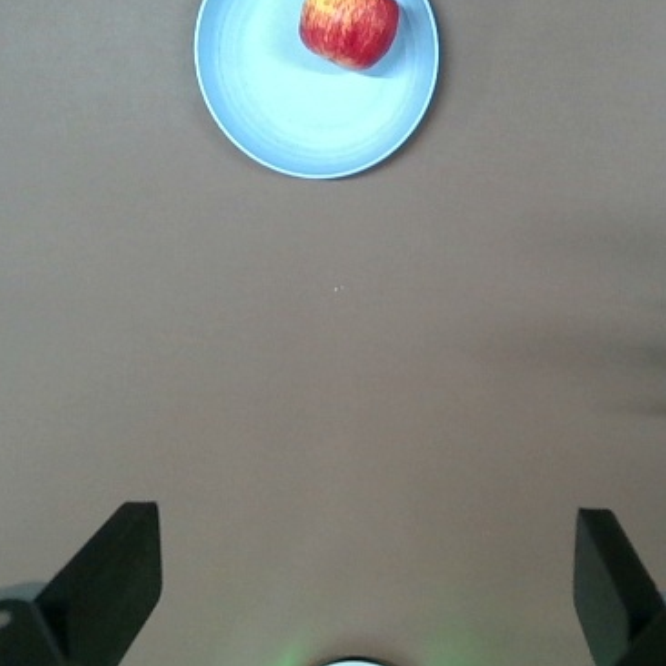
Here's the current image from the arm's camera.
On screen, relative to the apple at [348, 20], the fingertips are lower.
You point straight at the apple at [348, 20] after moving 38 mm left and 223 mm up.
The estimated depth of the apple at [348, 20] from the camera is 518 mm.
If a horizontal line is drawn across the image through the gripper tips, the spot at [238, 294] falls above it.
